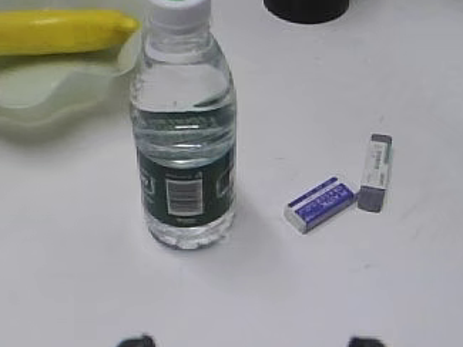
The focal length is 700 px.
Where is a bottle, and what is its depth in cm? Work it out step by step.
Location: (181, 94)
Endpoints: (131, 111), (235, 111)
Size in the image = 235 - 131 = 104 px
Actual size: about 5.5 cm
Depth = focal length * actual size / size in the image = 700 * 5.5 / 104 = 37.0 cm
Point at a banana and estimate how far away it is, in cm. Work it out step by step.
Location: (49, 30)
Endpoints: (3, 11), (7, 54)
Size in the image = sqrt((7 - 3)^2 + (54 - 11)^2) = 43 px
Actual size: about 3.2 cm
Depth = focal length * actual size / size in the image = 700 * 3.2 / 43 = 52.1 cm
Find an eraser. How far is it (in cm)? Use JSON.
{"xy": [324, 201], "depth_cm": 45.6}
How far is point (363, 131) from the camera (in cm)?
51.4
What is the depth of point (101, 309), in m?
0.41
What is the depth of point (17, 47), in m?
0.54
